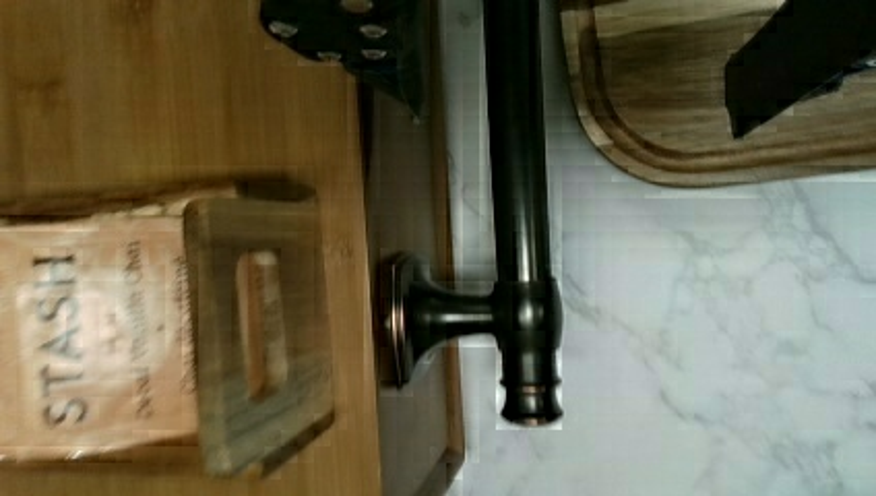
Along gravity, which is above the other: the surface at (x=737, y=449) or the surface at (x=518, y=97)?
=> the surface at (x=518, y=97)
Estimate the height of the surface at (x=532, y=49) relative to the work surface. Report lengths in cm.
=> roughly 7.8 cm
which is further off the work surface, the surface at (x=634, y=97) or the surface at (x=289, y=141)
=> the surface at (x=289, y=141)
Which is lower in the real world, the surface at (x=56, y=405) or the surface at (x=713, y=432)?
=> the surface at (x=713, y=432)
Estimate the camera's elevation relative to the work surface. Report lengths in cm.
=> roughly 32.6 cm
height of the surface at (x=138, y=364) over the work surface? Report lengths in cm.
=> roughly 16.9 cm
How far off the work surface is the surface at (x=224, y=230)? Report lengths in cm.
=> roughly 18.1 cm
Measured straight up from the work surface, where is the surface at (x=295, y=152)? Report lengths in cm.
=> roughly 12.6 cm
